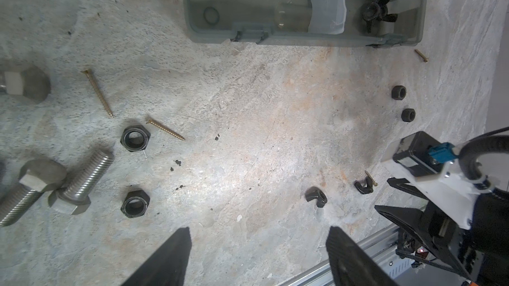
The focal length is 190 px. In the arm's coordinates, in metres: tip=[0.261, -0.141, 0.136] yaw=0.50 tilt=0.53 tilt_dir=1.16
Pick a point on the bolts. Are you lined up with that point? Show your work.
Bolts: pixel (84, 180)
Spot straight below the gripper: (208, 160)
Gap right in the image ≈ -0.103 m
Gap up in the image ≈ 0.003 m
Image right, in the arm's axes = (cos(yaw), sin(yaw)) = (cos(0.50), sin(0.50)) = (0.878, 0.479)
Image up, in the arm's axes = (-sin(yaw), cos(yaw)) = (-0.479, 0.878)
Move = gap right * image right + gap up * image up = -0.103 * (0.878, 0.479) + 0.003 * (-0.479, 0.878) = (-0.092, -0.047) m
Target = tip + move = (0.261, -0.141) + (-0.092, -0.047) = (0.169, -0.188) m
Length of the move = sqrt((-0.092)^2 + (-0.047)^2) = 0.103 m
Lined up (within 0.02 m)? 0.103 >= 0.02, so no
